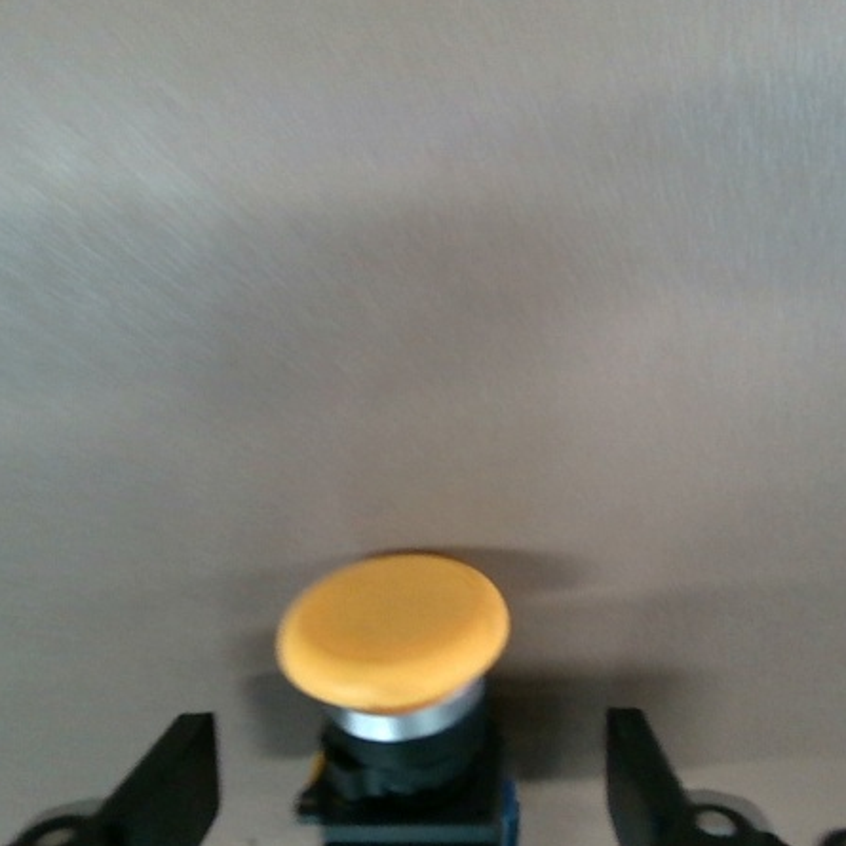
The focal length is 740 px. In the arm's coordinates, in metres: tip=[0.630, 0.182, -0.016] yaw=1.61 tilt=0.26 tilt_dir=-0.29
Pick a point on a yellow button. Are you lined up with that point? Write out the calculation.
Yellow button: pixel (394, 635)
Where the gripper would land: (414, 733)
Offset right in the picture ≈ 0.003 m
Offset up in the picture ≈ 0.043 m
Picture right, in the arm's axes = (cos(yaw), sin(yaw)) = (cos(1.61), sin(1.61)) = (-0.039, 0.999)
Picture up, in the arm's axes = (-sin(yaw), cos(yaw)) = (-0.999, -0.039)
Move = offset right · picture right + offset up · picture up = 0.003 · (-0.039, 0.999) + 0.043 · (-0.999, -0.039) = (-0.043, 0.001) m
Target = tip + move = (0.630, 0.182) + (-0.043, 0.001) = (0.587, 0.183) m
Distance to move = √((-0.043)² + 0.001²) = 0.043 m
Lined up (within 0.02 m)? 0.043 ≥ 0.02, so no
